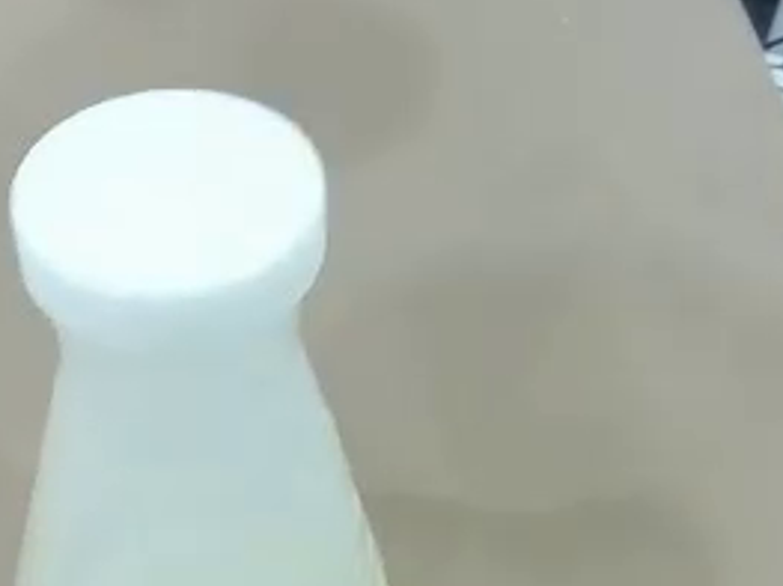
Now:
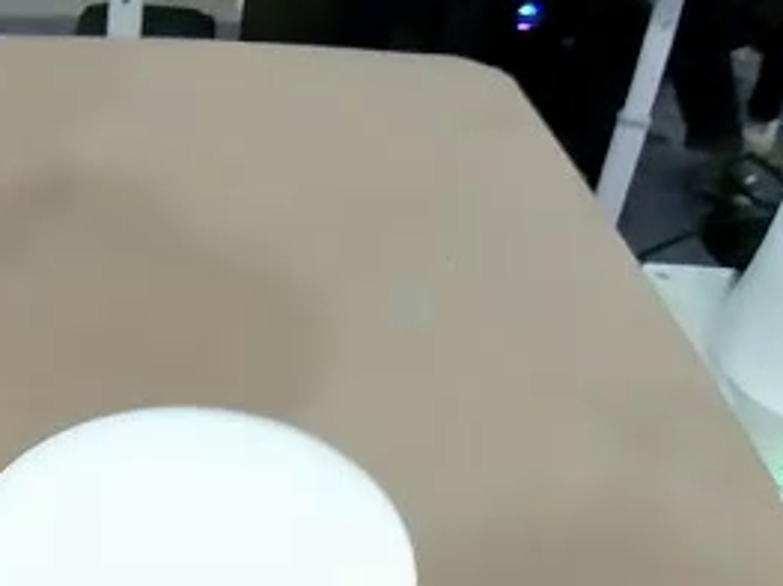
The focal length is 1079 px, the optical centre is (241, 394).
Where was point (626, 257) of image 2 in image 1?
[748, 36]
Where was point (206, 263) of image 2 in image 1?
[340, 9]
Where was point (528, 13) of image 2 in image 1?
out of view
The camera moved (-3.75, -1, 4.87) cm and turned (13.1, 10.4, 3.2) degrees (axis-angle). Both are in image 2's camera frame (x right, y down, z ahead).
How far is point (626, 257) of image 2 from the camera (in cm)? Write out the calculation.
Same point in image 1: (748, 36)
Lens distortion: too large to triangulate
Depth by eye ≈ 52.0 cm
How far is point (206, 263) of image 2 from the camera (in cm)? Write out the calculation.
Same point in image 1: (340, 9)
Lens distortion: too large to triangulate
Depth by eye ≈ 47.8 cm
